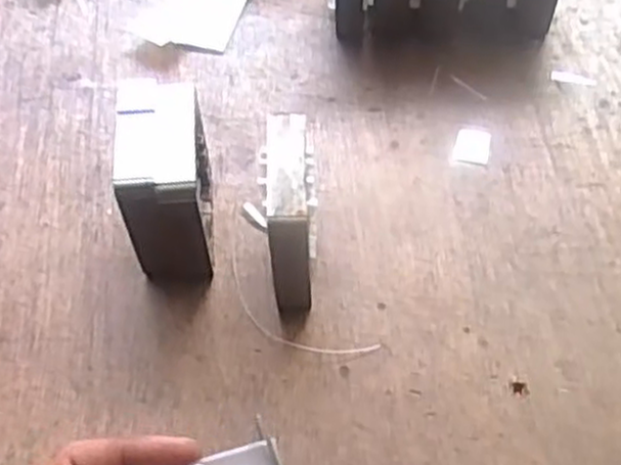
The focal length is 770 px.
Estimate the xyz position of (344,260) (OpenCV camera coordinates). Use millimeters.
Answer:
(20, 15, 424)

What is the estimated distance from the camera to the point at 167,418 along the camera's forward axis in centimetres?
37.3

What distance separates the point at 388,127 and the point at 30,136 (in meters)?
0.216

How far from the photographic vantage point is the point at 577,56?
0.520 metres

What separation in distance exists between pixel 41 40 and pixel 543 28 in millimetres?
333

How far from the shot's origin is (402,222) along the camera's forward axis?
439mm

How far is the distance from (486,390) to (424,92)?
212 mm

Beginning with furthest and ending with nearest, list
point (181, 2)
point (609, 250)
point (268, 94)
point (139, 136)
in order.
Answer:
point (181, 2) > point (268, 94) > point (609, 250) > point (139, 136)

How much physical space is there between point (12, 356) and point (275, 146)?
16.9 cm

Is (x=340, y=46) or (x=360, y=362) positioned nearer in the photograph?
(x=360, y=362)

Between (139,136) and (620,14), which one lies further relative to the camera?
(620,14)

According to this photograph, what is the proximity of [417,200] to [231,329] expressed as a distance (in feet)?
0.434

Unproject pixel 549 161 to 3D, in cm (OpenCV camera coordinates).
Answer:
(14.8, -4.3, 46.3)

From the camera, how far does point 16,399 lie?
0.384m

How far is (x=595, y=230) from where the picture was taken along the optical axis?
432mm

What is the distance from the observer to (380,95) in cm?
50.1

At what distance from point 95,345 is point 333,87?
222mm

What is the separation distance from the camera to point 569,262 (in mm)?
419

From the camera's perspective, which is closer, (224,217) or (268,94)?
(224,217)

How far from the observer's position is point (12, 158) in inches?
18.58

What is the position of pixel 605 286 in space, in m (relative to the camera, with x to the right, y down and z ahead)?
(0.163, 0.030, 0.409)

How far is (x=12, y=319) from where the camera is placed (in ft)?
1.349

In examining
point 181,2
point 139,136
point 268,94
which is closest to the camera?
point 139,136
